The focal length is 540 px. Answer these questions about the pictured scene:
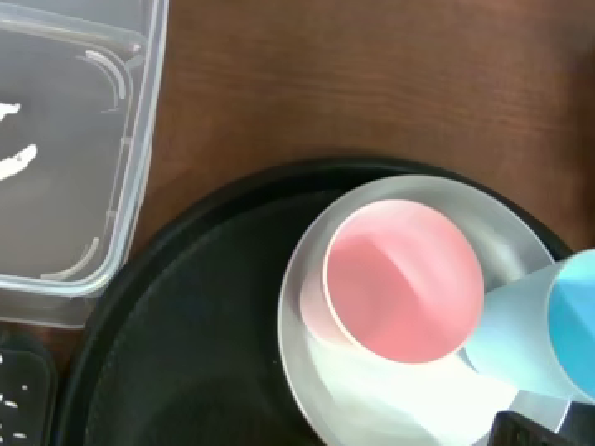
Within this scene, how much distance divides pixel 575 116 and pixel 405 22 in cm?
14.4

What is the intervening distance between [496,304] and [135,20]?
0.873 ft

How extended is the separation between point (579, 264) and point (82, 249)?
261mm

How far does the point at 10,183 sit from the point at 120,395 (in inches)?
5.44

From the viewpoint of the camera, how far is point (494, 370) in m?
0.32

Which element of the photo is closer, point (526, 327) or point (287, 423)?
point (526, 327)

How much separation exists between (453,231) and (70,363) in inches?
8.35

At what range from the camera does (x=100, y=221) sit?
30.5 centimetres

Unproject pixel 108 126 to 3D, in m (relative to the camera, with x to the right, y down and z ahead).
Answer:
(-0.116, -0.059, 0.323)

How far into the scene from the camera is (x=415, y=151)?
1.252 ft

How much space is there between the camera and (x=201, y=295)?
1.018 ft

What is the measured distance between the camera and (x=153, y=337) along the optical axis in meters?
0.30

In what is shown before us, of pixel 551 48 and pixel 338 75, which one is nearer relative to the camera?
pixel 338 75

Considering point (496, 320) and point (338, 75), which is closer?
point (496, 320)

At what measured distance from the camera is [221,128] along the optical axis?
349 mm

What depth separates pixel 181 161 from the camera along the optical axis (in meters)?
0.34

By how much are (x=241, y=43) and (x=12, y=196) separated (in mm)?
181

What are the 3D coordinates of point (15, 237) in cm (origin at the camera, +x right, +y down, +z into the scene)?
(-16.0, 0.8, 28.9)

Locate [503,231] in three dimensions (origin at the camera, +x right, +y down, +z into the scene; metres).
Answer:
(0.124, 0.006, 0.346)

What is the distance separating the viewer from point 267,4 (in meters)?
0.39

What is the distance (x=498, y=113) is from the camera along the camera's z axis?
410mm

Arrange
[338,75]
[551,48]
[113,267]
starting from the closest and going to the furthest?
[113,267], [338,75], [551,48]

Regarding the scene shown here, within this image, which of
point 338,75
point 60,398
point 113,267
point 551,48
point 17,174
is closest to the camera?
point 113,267
